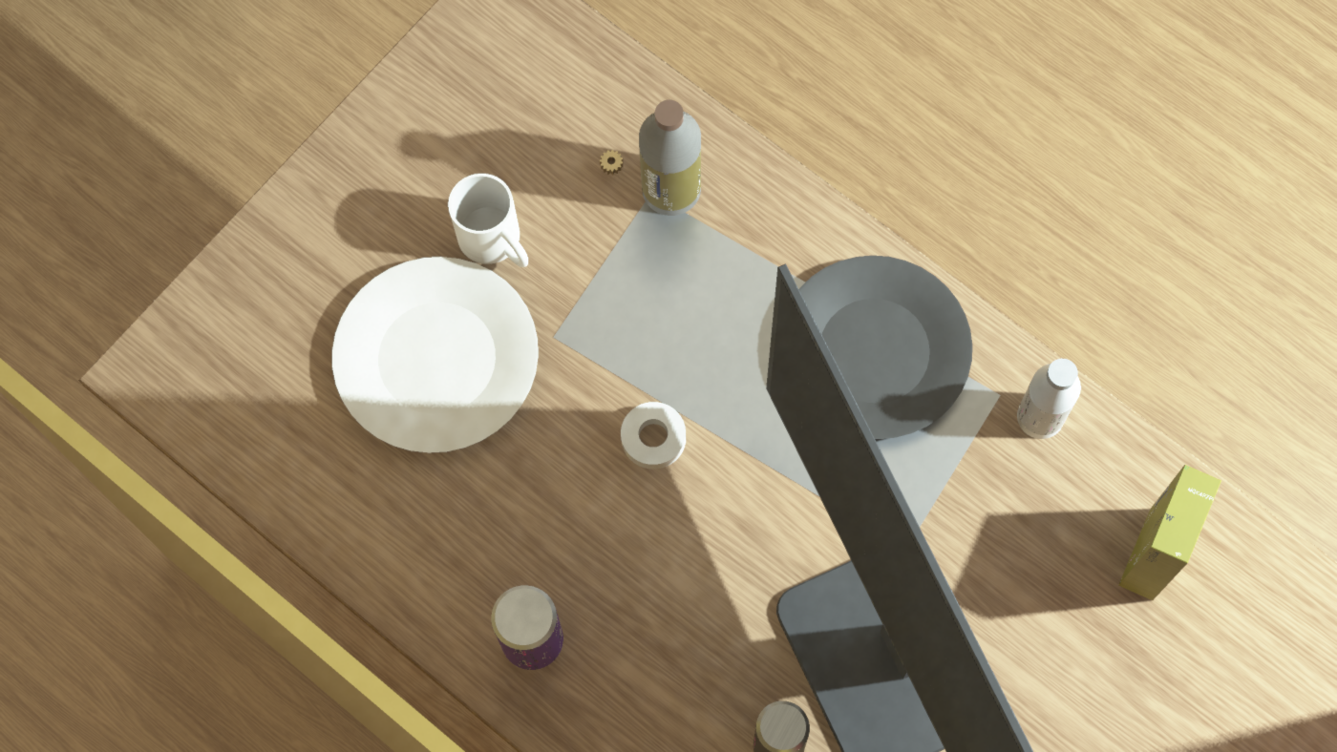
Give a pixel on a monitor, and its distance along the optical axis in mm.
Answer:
[891,570], 2060 mm

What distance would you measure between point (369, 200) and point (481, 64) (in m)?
0.209

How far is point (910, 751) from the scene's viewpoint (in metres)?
2.298

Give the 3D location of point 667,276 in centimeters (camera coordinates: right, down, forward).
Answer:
(-0.2, -11.1, 247.2)

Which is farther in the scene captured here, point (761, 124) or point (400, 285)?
point (761, 124)

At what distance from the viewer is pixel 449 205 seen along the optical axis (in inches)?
94.57

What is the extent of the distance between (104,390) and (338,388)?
0.262 meters

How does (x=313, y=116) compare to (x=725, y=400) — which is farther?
(x=313, y=116)

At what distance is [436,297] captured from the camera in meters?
2.463

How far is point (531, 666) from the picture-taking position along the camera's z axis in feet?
7.602

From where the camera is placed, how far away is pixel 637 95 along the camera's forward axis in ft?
8.335

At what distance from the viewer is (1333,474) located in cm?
307.9

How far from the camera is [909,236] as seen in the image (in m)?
3.195

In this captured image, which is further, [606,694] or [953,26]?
[953,26]

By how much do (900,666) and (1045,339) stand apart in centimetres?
95.7

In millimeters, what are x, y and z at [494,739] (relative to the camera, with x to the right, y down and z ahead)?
(-234, 488, 2983)

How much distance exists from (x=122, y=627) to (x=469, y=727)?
498 mm

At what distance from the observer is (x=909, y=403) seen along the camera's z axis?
241.5 centimetres
